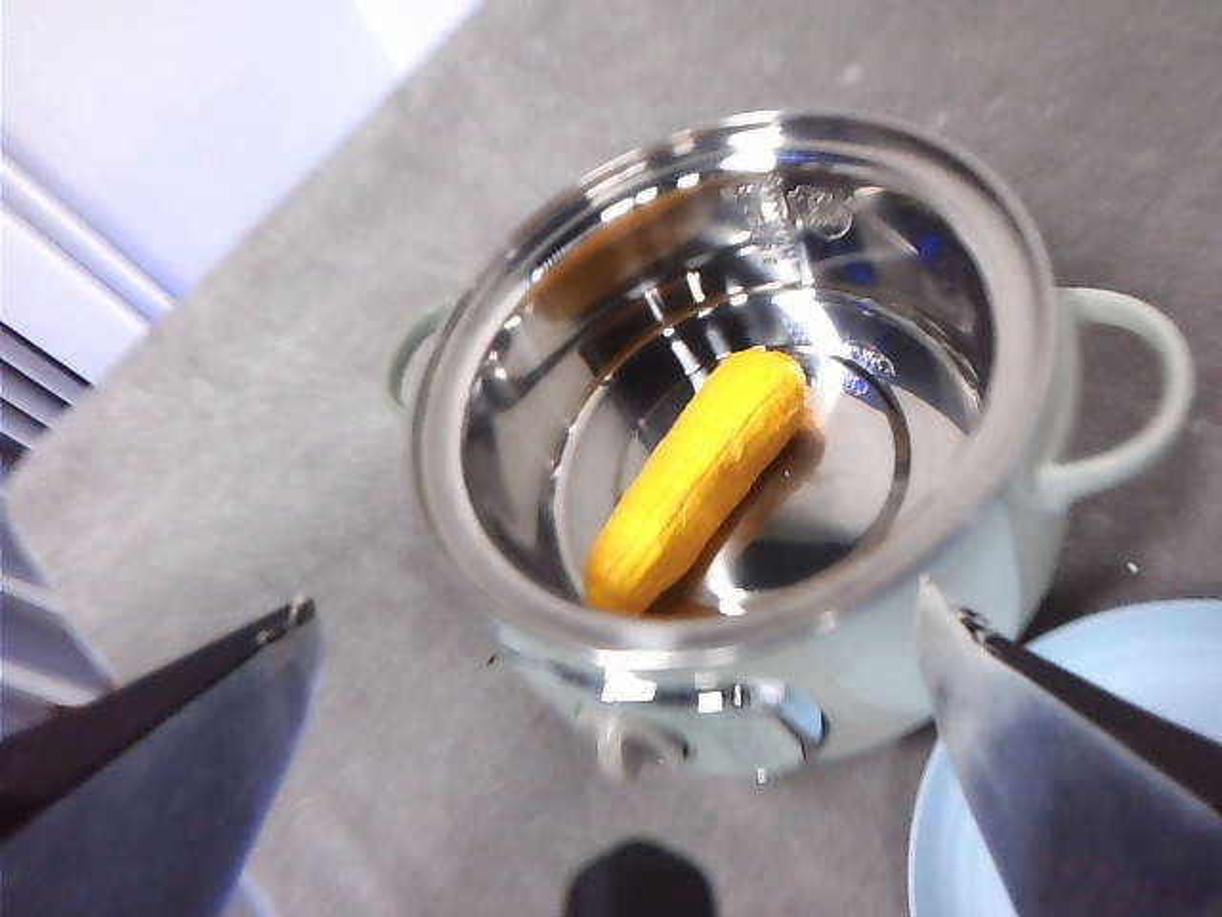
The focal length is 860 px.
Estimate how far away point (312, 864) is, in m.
0.410
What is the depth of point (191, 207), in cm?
127.4
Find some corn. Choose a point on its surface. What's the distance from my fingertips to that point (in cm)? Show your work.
Where the fingertips would meet: at (625, 621), depth ≈ 13.4 cm
Corn: at (695, 476), depth ≈ 34.0 cm
Forward = object depth - fingertip depth = 34.0 - 13.4 = 20.6 cm
Right of the fingertips ≈ 2.8 cm
Down from the fingertips ≈ -1.8 cm
Straight-line distance = sqrt(forward^2 + right^2 + down^2) = sqrt(20.6^2 + 2.8^2 + (-1.8)^2) = 20.9 cm
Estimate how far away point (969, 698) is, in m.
0.115
